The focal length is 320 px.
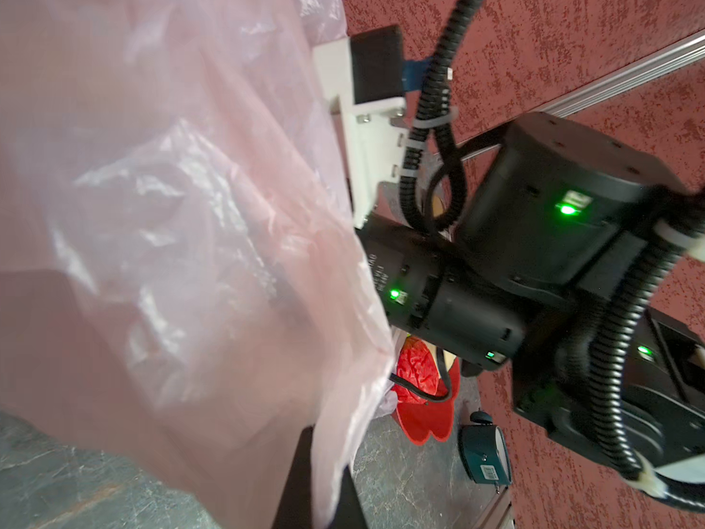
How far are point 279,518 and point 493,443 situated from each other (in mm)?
584

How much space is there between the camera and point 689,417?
0.566 ft

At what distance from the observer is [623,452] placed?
0.566 feet

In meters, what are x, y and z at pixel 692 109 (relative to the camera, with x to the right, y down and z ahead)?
(0.635, -0.275, 0.677)

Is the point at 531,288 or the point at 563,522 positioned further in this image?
the point at 563,522

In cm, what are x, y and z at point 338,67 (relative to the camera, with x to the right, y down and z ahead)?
(-0.8, -9.4, 16.3)

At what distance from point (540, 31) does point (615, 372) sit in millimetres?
648

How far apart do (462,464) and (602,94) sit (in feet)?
2.49

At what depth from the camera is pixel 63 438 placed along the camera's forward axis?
0.484 ft

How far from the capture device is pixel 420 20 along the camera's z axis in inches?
21.25

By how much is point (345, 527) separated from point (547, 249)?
140 millimetres

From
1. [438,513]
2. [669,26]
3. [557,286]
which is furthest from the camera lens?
[669,26]

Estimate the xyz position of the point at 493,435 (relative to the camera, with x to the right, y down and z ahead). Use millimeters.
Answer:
(226, 261, 560)

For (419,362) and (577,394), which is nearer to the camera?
(577,394)

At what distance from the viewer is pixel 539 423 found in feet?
0.64

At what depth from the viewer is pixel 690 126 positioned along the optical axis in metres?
0.67

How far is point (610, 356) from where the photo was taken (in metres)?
0.16

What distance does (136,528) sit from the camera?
0.549 ft

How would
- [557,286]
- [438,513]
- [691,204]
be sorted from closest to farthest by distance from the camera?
[691,204]
[557,286]
[438,513]

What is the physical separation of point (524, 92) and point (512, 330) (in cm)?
72.6

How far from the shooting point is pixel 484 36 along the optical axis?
0.59 metres

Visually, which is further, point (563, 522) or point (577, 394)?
point (563, 522)

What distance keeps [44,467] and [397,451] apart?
1.169ft
